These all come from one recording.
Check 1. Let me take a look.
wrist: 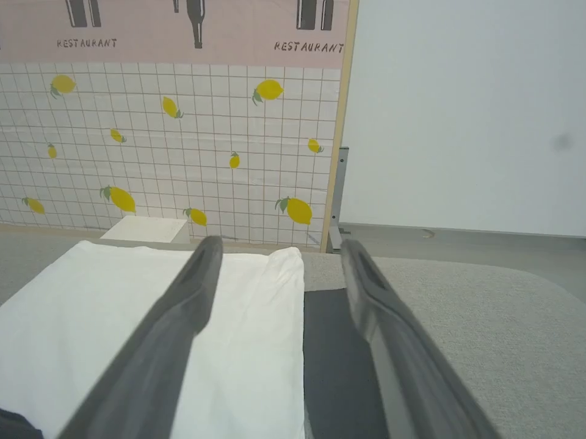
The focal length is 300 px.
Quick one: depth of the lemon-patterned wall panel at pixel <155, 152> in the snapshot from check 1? ~89.3 cm
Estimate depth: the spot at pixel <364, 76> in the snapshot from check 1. ~93.0 cm
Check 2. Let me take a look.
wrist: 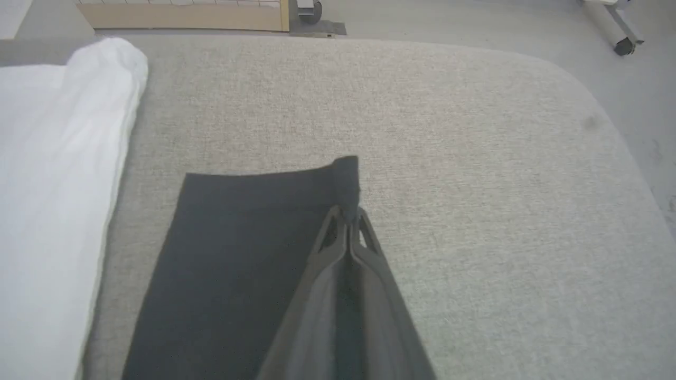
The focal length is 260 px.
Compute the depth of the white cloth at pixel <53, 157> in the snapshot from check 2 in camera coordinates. ~13.2 cm
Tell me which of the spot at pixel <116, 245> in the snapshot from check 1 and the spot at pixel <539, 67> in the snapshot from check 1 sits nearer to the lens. The spot at pixel <116, 245> in the snapshot from check 1
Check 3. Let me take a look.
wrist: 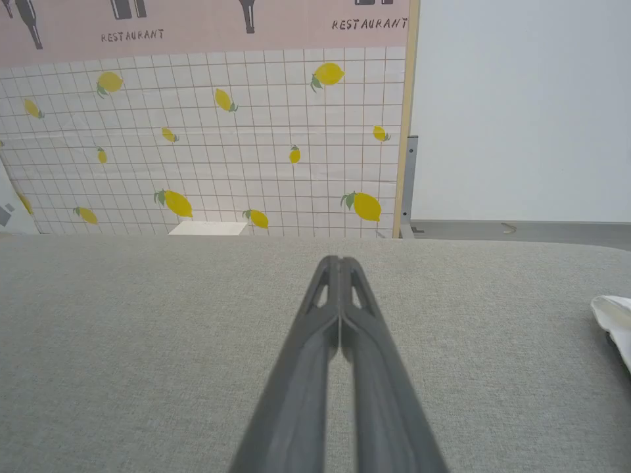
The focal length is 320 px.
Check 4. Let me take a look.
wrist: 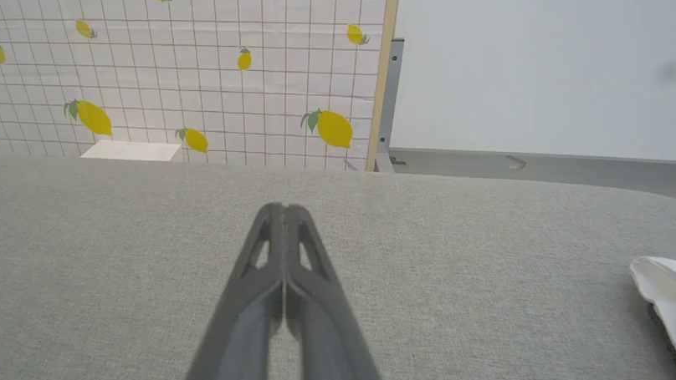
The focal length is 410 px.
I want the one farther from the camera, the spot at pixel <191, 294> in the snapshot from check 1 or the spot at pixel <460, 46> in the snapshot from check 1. The spot at pixel <460, 46> in the snapshot from check 1
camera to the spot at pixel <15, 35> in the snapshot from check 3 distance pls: ~85.2 cm
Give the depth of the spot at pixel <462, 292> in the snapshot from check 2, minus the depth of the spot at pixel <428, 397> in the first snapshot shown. 8.3 cm
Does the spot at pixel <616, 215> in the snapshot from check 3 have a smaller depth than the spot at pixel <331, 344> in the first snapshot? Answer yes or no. No
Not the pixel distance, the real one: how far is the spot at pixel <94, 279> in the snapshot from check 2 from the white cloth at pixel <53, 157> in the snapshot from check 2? ~7.4 cm
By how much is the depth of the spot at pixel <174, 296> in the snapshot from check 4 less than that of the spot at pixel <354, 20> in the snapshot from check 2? 47.8 cm
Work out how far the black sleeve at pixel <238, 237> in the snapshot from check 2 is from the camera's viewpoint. ~13.9 cm
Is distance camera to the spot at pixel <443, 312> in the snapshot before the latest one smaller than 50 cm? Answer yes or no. Yes
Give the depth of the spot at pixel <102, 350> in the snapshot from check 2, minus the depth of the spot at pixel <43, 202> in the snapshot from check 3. -101.1 cm
